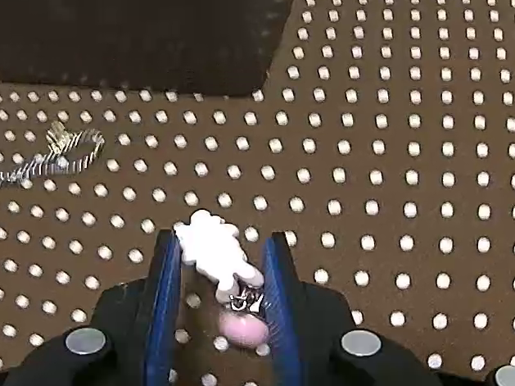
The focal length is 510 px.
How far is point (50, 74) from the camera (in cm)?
22.2
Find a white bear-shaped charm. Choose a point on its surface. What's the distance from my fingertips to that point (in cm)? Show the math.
Where the fingertips would meet: at (220, 263), depth ≈ 12.9 cm
White bear-shaped charm: at (208, 240), depth ≈ 13.0 cm
Forward = object depth − fingertip depth = 13.0 − 12.9 = 0.1 cm
Right of the fingertips ≈ -0.3 cm
Down from the fingertips ≈ -0.6 cm
Total distance = √(forward² + right² + down²) = √(0.1² + (-0.3)² + (-0.6)²) = 0.7 cm
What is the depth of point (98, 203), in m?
0.177
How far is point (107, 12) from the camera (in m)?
0.179
